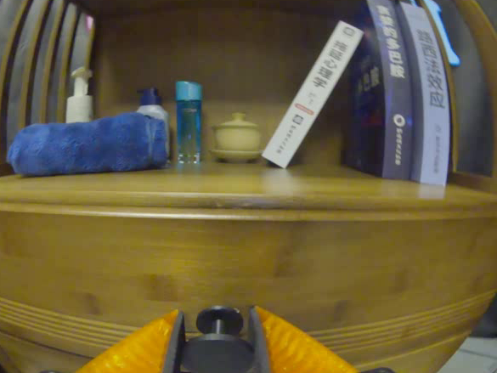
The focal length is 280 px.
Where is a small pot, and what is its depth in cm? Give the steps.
Location: (235, 132)
Edge pixels: (214, 131), (259, 131)
Size in the image = 259 − 214 = 45 px
Actual size ≈ 6.4 cm
Distance from the camera = focal length × actual size ÷ size in the image = 280 × 6.4 ÷ 45 = 39.8 cm
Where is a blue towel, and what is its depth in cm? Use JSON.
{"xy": [111, 144], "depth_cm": 25.0}
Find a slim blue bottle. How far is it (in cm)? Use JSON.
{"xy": [187, 90], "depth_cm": 37.4}
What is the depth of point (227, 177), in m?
0.228
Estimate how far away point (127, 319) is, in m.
0.154
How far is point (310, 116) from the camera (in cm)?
30.2
